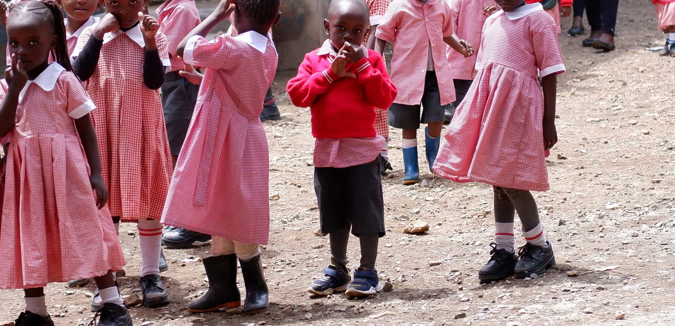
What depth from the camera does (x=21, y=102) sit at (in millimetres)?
4227

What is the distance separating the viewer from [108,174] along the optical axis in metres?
4.96

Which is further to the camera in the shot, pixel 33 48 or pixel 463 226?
pixel 463 226

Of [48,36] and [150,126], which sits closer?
[48,36]

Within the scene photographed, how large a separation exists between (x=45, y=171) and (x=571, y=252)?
2312mm

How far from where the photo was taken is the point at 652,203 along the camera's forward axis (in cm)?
606

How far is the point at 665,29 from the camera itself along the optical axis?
34.9 ft

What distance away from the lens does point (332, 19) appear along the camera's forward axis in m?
4.70

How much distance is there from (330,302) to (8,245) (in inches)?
50.7

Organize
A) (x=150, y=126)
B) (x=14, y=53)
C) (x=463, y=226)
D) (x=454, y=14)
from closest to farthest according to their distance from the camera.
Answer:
1. (x=14, y=53)
2. (x=150, y=126)
3. (x=463, y=226)
4. (x=454, y=14)

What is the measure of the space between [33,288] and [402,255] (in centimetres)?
182

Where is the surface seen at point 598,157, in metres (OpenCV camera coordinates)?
(1.51, -0.03, 7.27)

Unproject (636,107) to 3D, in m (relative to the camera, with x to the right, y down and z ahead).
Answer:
(2.06, -0.38, 8.69)

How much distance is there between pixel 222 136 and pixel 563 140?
378 cm

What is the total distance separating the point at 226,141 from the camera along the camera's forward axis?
15.0 ft

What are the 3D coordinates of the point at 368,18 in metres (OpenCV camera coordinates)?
(0.12, -0.55, 4.77)

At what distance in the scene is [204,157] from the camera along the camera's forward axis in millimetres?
4524

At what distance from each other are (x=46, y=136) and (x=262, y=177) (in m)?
0.84

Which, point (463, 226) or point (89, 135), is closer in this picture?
point (89, 135)

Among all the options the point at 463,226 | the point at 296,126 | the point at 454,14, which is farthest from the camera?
the point at 296,126

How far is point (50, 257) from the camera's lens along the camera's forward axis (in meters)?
4.25

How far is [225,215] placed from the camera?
455 cm

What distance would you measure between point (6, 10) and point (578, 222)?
2.76 meters
